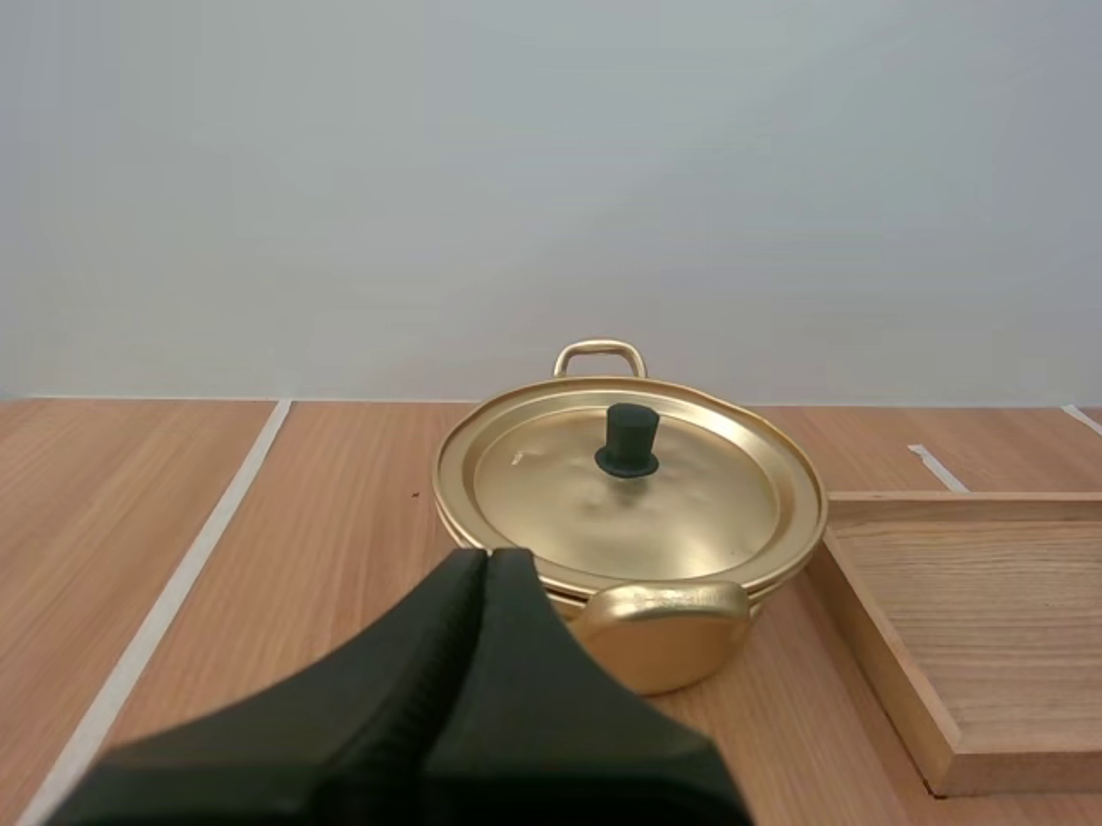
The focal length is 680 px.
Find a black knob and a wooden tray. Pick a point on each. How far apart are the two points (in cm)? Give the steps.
Black knob: at (625, 456), depth ≈ 29.0 cm
Wooden tray: at (961, 597), depth ≈ 32.9 cm
Offset in the image plane ≈ 18.5 cm
Depth offset = 32.9 - 29.0 = 3.9 cm
Total distance = sqrt(offset in the image plane^2 + depth offset^2) = sqrt(18.5^2 + 3.9^2) = 18.9 cm
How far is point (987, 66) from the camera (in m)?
0.415
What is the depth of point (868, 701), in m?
0.283
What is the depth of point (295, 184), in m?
0.423
